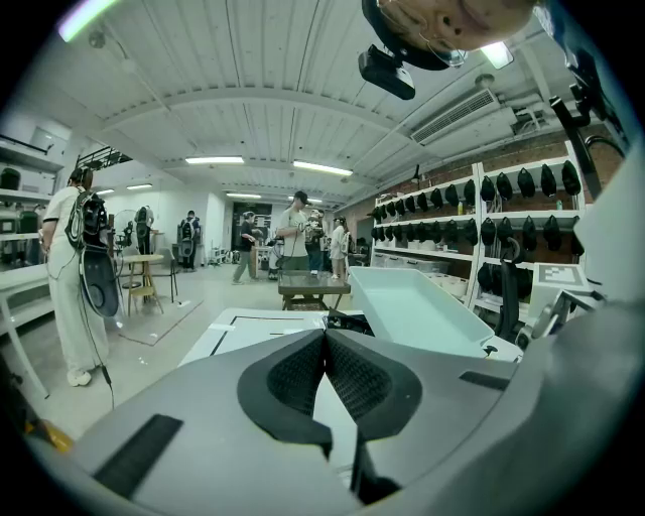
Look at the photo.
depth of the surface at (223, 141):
2.49 meters
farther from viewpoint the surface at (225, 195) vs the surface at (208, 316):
The surface at (225, 195)
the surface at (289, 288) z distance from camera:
1.24 meters
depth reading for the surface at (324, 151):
3.05 meters
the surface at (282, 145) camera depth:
2.86 meters
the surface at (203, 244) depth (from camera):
4.35 meters
